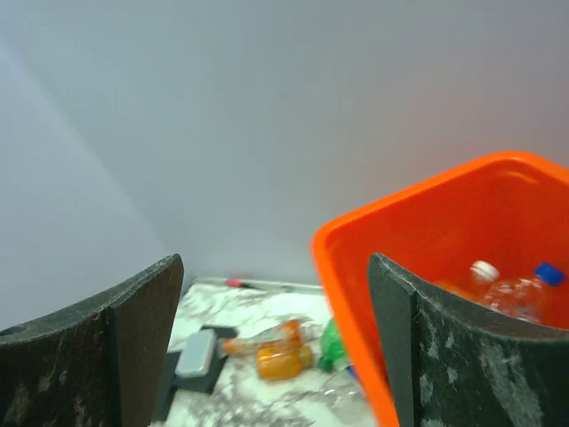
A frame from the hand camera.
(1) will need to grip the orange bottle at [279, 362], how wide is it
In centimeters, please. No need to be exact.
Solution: 6 centimeters
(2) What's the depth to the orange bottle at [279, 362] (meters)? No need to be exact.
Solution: Around 0.70 meters.
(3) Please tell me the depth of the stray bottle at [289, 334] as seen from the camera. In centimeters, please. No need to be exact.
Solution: Looks like 75 centimeters.
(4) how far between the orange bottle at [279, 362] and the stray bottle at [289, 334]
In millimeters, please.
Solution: It comes to 68 millimeters.
